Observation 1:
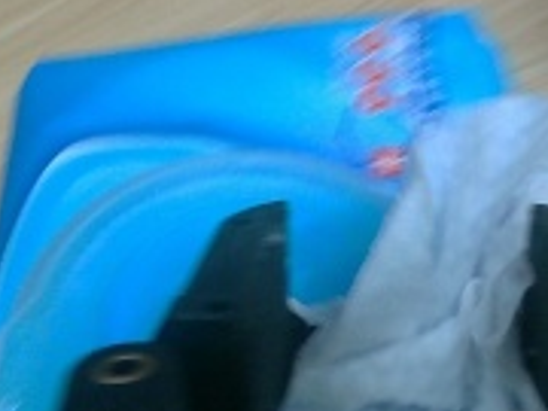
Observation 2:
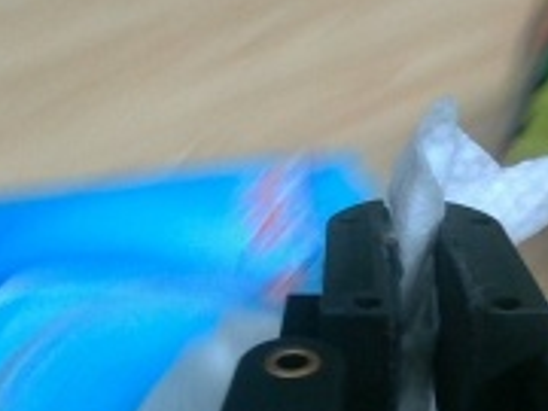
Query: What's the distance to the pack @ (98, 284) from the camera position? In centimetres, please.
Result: 16.9cm
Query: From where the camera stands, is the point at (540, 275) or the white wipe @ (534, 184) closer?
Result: The white wipe @ (534, 184)
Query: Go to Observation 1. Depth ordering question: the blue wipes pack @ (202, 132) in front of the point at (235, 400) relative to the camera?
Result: No
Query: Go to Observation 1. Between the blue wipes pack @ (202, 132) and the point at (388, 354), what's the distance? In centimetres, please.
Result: 6.5cm
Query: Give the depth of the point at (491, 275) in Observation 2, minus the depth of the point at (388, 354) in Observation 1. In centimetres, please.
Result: -3.1cm
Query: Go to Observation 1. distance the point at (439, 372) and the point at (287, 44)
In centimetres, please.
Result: 8.5cm
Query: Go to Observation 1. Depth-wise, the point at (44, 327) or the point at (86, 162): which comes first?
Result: The point at (44, 327)
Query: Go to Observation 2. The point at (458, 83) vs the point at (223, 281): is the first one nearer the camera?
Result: No
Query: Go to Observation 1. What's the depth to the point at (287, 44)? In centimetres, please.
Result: 15.7cm
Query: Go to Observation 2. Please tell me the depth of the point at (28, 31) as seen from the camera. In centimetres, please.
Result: 35.9cm
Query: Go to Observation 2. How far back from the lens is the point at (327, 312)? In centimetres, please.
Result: 7.6cm
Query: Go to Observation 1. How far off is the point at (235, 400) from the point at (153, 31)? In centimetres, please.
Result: 22.1cm
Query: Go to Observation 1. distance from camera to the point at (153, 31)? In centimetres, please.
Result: 27.2cm
